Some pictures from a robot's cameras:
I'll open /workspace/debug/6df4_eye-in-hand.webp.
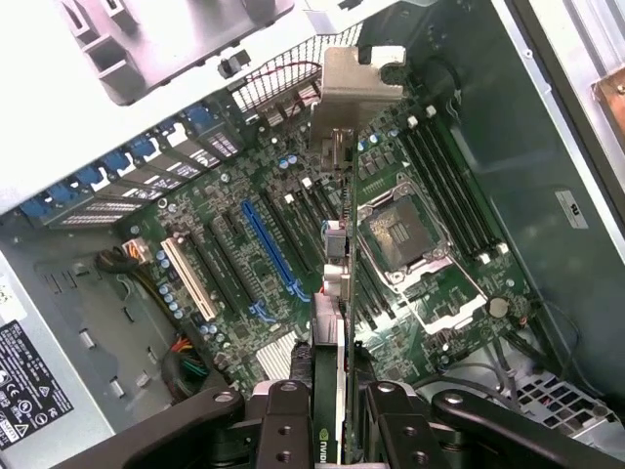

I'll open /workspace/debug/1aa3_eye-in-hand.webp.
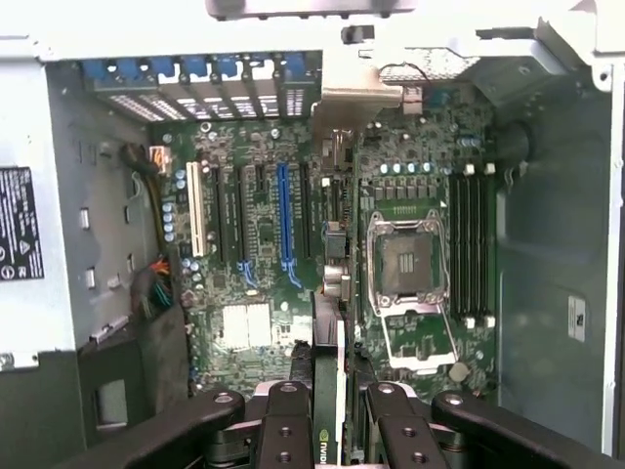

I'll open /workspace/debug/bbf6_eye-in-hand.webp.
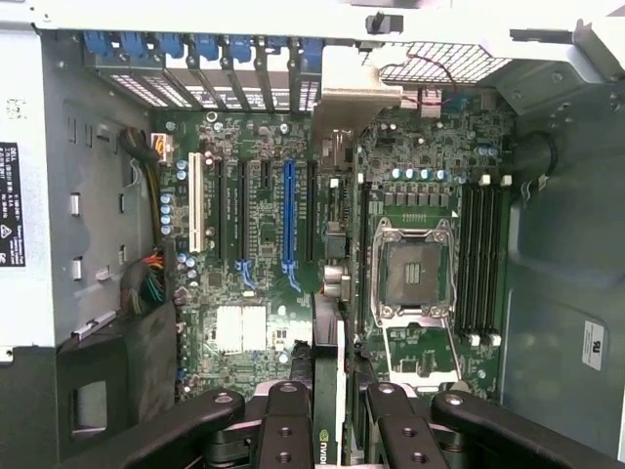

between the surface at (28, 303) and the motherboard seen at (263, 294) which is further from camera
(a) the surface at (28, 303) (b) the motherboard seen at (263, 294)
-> b
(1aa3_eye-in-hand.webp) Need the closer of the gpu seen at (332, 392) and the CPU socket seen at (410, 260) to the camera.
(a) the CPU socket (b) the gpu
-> b
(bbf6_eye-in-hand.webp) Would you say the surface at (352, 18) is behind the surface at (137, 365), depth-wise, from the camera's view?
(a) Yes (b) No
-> b
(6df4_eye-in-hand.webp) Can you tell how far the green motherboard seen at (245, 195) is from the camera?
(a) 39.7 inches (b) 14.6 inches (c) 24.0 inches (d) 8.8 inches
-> b
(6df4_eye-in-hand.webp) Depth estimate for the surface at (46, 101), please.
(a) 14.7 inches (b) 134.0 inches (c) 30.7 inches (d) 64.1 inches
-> a
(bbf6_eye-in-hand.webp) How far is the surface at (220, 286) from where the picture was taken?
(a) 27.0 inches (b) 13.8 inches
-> b
